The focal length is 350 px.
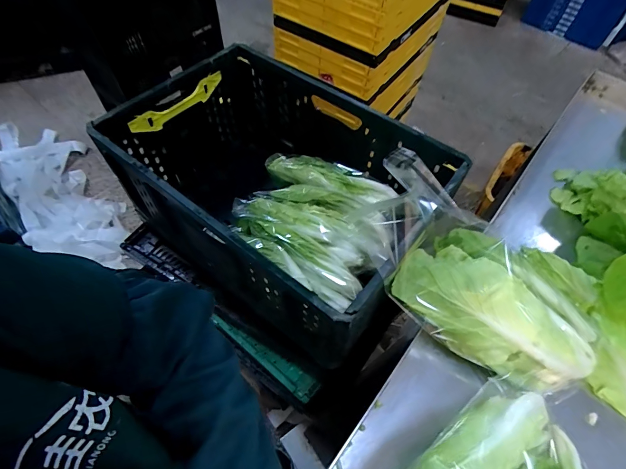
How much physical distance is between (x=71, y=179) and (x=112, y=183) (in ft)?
0.660

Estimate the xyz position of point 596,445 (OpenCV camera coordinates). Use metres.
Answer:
(0.408, 0.303, 0.503)

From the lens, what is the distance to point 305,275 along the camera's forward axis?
0.656 metres

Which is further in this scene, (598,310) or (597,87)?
(597,87)

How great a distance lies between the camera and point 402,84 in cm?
140.2

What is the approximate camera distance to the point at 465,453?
402 millimetres

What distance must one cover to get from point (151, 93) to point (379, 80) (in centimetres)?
72.9

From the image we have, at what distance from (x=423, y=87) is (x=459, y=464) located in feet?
6.637

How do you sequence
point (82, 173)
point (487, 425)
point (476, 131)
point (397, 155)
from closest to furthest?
point (487, 425) → point (397, 155) → point (82, 173) → point (476, 131)

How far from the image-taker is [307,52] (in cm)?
122.1

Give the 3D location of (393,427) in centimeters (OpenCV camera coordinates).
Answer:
(11.7, 28.0, 50.8)

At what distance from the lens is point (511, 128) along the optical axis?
6.793 feet

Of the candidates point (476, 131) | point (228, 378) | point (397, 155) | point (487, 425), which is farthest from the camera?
point (476, 131)

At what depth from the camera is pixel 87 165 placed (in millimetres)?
1755

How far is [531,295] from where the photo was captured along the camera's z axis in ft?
1.635

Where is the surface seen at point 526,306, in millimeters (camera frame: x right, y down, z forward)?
(302, 102, 496)

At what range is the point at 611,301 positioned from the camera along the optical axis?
550mm

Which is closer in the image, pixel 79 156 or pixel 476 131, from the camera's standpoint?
pixel 79 156

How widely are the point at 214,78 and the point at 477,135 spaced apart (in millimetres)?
1695

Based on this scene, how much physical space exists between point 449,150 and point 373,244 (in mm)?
223

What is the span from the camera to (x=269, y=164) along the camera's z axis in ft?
2.541

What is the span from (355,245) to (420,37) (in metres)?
0.981

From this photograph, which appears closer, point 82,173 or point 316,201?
point 316,201
